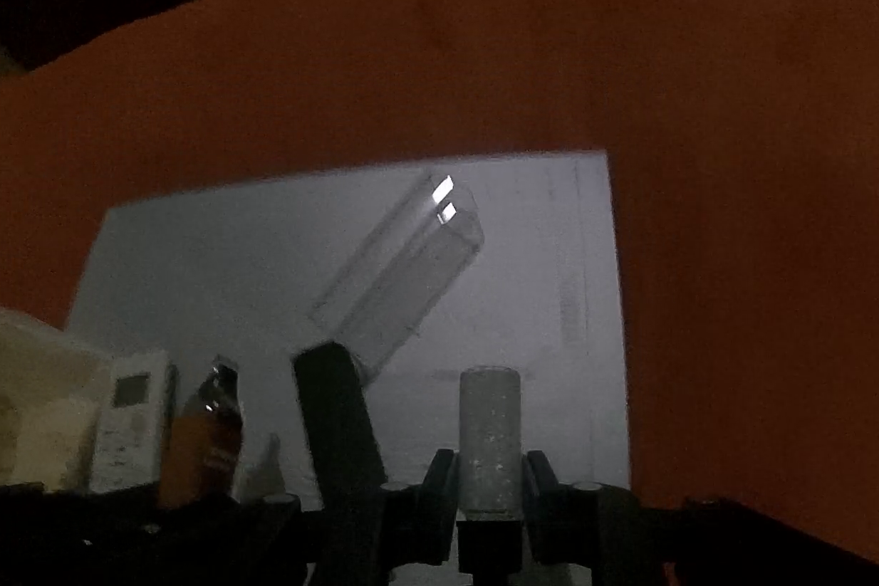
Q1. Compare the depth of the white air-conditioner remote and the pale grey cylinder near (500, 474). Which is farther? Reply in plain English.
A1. the white air-conditioner remote

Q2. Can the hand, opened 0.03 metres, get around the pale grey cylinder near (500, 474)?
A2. yes

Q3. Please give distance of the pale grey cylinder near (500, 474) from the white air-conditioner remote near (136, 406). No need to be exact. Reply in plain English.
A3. About 0.21 metres apart.

